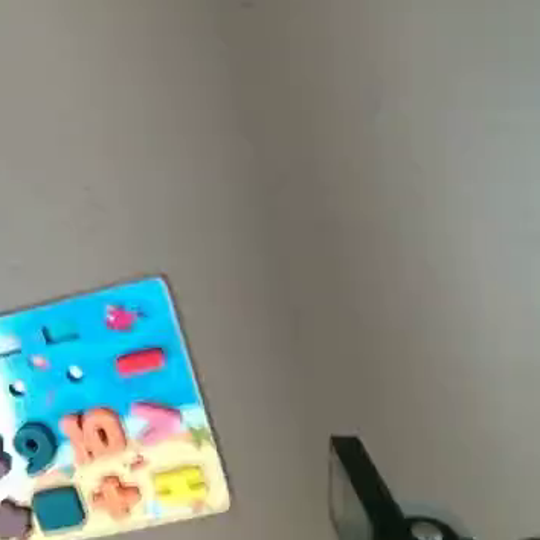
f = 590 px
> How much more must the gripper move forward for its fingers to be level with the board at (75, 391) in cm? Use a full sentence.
The fingertips would come level with the board after a forward move of 25.5 centimetres.
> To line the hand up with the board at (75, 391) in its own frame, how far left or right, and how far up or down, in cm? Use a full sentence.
To line the gripper up with the board at (75, 391) in its own frame, it should move 7.7 centimetres left and 8.7 centimetres down.
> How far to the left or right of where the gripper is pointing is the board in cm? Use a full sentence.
The lateral shift required before the jaws line up with the board is 7.7 centimetres left.
